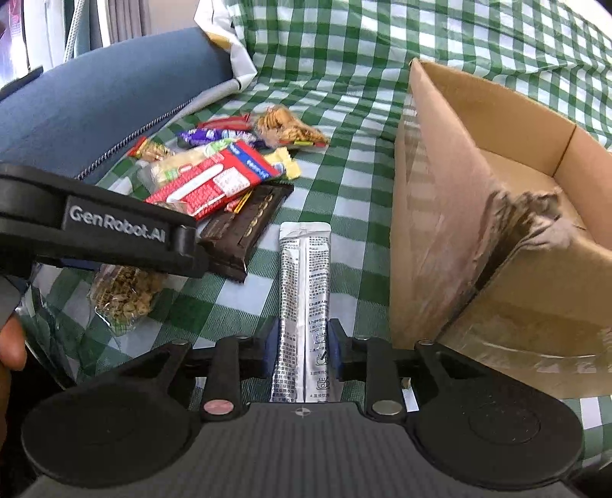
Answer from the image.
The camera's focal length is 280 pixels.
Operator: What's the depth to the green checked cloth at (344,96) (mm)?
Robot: 495
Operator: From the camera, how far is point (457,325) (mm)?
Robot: 100
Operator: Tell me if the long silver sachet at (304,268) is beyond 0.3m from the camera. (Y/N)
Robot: N.
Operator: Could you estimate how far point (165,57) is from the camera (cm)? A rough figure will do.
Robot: 32
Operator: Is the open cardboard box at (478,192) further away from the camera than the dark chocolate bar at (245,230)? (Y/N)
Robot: N.
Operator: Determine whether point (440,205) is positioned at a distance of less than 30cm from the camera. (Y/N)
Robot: Y.
